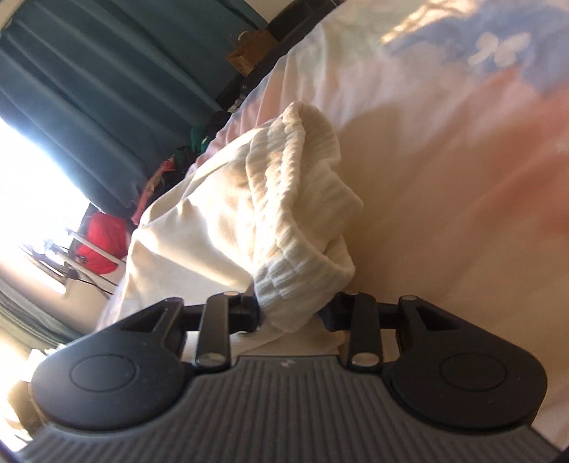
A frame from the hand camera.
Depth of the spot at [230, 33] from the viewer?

approximately 52.5 inches

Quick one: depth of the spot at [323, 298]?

approximately 3.9 inches

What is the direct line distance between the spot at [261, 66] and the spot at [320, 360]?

approximately 41.2 inches

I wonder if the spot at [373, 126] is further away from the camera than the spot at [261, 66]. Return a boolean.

false

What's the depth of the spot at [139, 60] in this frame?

approximately 45.7 inches

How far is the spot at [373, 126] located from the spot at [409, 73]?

approximately 2.8 inches

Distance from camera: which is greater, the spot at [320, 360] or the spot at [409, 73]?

the spot at [409, 73]

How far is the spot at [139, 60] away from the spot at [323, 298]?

approximately 67.4 inches

